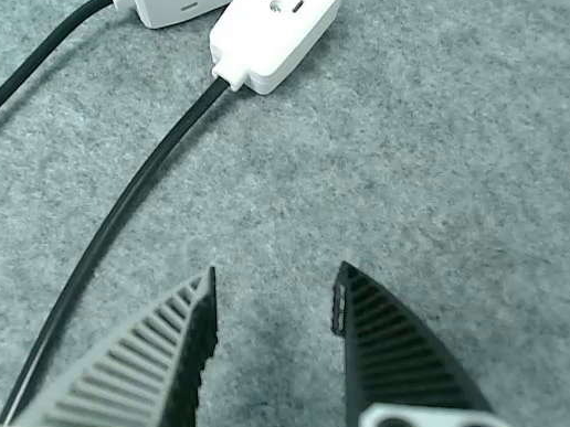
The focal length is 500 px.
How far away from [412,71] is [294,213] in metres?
0.079

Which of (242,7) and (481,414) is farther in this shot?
(242,7)

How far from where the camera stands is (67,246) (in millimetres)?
162

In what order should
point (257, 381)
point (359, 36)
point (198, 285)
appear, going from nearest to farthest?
point (198, 285) → point (257, 381) → point (359, 36)

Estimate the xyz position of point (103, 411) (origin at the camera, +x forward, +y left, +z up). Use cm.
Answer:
(8.2, 3.0, -3.2)

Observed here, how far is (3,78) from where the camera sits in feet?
0.589

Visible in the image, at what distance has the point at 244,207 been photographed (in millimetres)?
174

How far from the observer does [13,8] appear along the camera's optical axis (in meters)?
0.190

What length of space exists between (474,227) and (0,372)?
0.162 meters

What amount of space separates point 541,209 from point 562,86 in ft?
0.187

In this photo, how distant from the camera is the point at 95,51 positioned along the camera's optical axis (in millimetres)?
188

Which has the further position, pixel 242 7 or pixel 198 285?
pixel 242 7

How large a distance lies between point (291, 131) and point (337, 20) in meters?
0.056

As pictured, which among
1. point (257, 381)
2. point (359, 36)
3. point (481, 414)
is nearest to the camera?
point (481, 414)

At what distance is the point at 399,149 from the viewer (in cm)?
18.9

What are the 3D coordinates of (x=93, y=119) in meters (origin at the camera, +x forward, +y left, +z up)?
(0.179, 0.070, 0.034)

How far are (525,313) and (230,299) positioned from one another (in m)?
0.100

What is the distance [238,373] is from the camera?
156 millimetres

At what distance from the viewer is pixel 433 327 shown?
16.9 centimetres

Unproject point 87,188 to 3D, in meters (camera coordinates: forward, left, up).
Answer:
(0.170, 0.068, 0.009)

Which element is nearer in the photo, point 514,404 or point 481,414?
point 481,414

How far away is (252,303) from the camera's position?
164 millimetres
